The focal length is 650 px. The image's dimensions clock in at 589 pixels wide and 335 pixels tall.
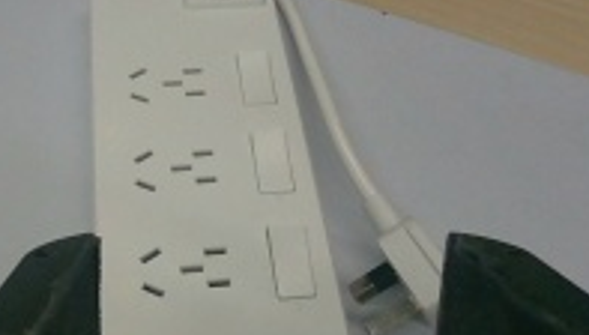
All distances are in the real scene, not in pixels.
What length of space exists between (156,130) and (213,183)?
0.113 feet

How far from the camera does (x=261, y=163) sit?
257mm

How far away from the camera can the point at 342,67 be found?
1.076 ft

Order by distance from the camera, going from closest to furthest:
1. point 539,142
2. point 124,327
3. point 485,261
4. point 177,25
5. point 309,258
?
point 485,261 < point 124,327 < point 309,258 < point 177,25 < point 539,142

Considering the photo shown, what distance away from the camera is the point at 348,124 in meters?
0.308

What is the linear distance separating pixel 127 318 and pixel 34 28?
6.98 inches

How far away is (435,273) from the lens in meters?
0.227

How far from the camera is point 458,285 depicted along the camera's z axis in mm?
96

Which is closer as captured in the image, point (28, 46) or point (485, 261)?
point (485, 261)

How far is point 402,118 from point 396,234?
92mm

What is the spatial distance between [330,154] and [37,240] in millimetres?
131

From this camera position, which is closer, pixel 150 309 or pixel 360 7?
pixel 150 309

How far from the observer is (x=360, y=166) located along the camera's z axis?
0.268 metres

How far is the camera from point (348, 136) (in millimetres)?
304

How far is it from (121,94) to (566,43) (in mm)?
259

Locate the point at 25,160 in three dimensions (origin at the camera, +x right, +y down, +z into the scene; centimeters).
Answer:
(-11.8, -0.4, 27.4)

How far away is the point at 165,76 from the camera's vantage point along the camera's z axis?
0.278 metres

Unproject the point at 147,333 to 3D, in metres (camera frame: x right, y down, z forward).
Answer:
(-0.049, 0.056, 0.211)

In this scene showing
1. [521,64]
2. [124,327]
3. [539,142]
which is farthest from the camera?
[521,64]

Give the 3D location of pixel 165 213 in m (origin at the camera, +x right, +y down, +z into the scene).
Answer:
(-0.048, 0.017, 0.238)

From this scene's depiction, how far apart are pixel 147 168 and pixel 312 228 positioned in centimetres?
6.7

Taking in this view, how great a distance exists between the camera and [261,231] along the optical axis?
0.239 m
